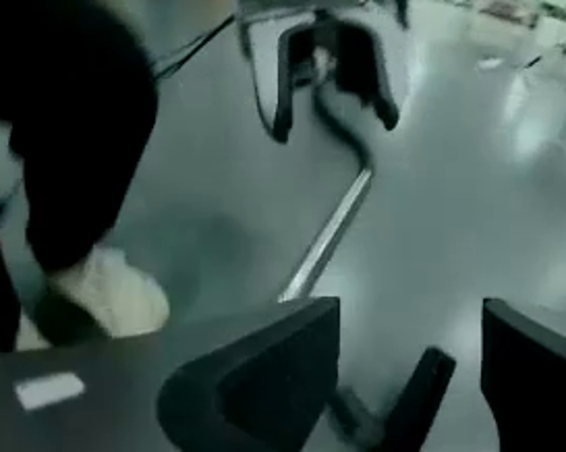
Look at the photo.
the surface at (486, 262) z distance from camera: 55.7 cm
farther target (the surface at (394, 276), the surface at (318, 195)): The surface at (318, 195)
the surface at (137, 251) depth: 61.4 cm
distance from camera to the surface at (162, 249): 61.6 cm
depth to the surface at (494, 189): 70.8 cm
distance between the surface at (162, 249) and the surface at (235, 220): 14.5 cm
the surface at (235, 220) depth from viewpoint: 66.2 cm
